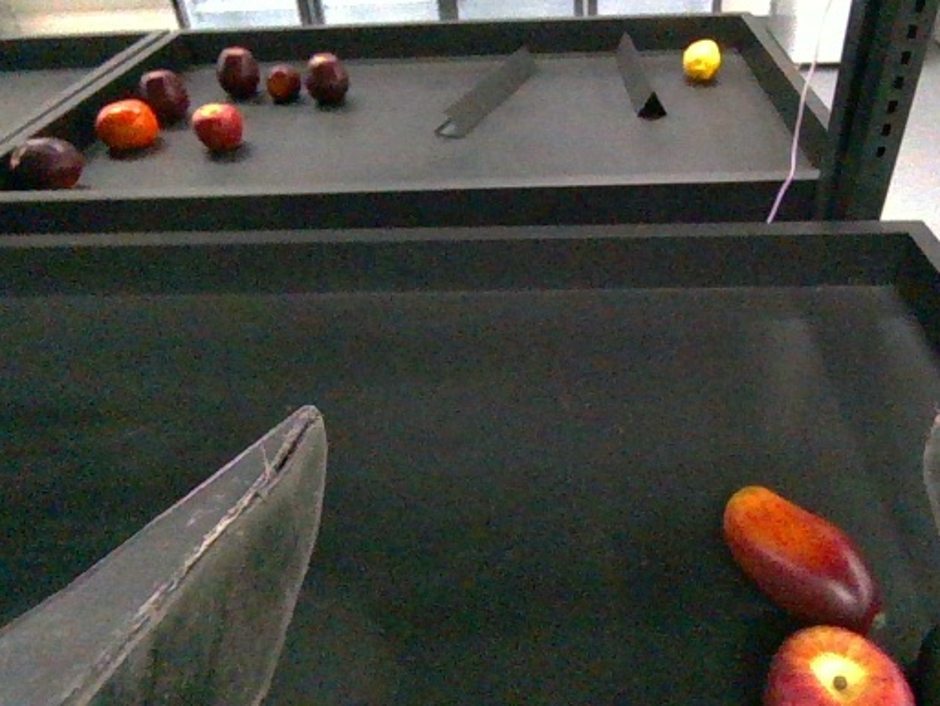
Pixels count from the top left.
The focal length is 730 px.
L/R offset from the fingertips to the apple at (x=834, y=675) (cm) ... right by 14
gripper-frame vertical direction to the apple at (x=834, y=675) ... down
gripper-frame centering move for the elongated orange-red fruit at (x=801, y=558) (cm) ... right by 15; down by 33
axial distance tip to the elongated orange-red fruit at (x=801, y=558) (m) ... 0.24
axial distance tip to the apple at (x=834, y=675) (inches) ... 6
